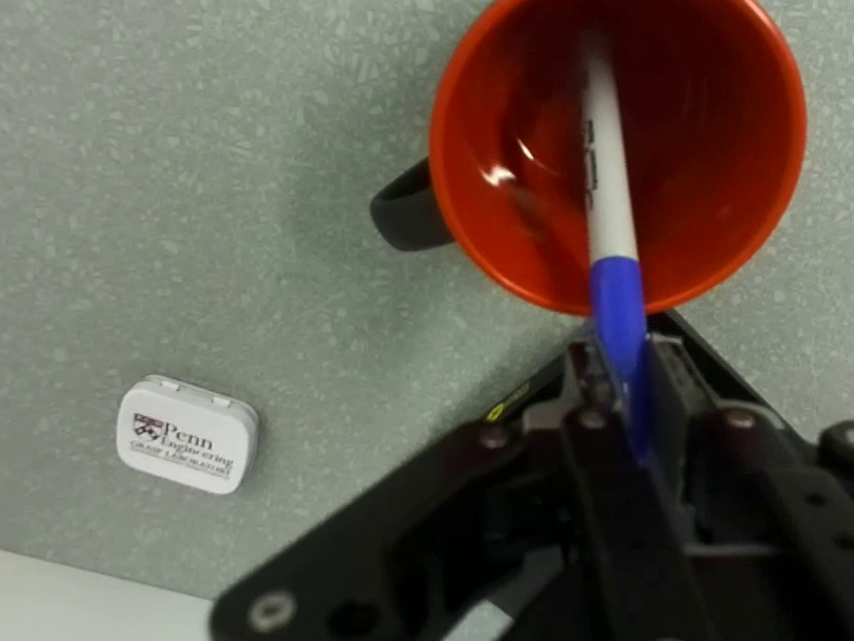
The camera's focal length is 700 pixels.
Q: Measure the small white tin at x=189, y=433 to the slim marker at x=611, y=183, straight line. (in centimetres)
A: 22.8 centimetres
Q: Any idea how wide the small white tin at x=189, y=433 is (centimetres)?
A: 6.3 centimetres
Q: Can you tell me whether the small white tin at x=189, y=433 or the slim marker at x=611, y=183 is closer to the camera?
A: The slim marker
